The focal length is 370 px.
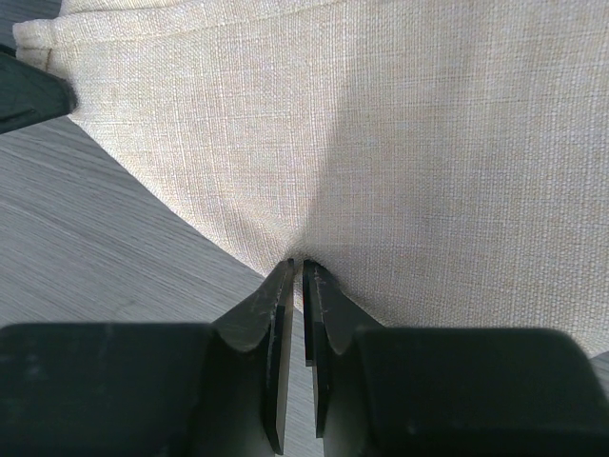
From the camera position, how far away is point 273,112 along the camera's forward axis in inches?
5.12

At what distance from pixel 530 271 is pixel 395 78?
0.073m

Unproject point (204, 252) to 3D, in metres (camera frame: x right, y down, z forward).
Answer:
(-0.048, 0.012, 0.175)

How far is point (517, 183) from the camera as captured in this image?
0.109 metres

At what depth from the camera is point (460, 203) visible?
11.6 cm

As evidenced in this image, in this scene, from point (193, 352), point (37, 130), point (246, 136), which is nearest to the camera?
point (193, 352)

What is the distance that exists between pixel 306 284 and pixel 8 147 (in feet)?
0.629

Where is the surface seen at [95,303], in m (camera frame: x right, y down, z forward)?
(-0.127, 0.045, 0.222)

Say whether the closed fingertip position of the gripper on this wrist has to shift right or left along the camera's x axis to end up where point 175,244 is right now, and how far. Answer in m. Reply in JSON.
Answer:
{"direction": "left", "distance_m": 0.060}

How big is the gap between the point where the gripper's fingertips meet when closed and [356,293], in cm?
2.4

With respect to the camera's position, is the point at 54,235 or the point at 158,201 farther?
the point at 54,235

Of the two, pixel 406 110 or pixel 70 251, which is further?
pixel 70 251

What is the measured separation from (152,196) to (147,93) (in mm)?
50

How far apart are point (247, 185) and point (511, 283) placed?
0.320 ft

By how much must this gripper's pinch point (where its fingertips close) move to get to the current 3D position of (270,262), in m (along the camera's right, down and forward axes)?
(-0.012, -0.004, 0.003)

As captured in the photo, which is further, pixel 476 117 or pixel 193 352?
pixel 476 117

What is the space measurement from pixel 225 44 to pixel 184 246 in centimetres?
9.3

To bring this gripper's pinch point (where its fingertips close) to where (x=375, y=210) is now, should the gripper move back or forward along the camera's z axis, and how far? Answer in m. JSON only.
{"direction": "back", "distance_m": 0.021}

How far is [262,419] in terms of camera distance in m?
0.072

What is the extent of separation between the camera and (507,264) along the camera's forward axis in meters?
0.117

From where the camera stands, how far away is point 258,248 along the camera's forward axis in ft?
0.499

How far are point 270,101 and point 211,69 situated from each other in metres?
0.025

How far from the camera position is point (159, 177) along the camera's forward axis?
0.158m

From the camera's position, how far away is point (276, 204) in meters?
0.141

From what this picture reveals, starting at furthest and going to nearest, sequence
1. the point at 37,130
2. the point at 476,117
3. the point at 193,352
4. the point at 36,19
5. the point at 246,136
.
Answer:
1. the point at 37,130
2. the point at 36,19
3. the point at 246,136
4. the point at 476,117
5. the point at 193,352

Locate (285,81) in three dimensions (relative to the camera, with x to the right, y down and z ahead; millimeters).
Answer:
(-7, -49, 125)

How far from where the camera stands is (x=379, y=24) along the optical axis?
10.8 cm
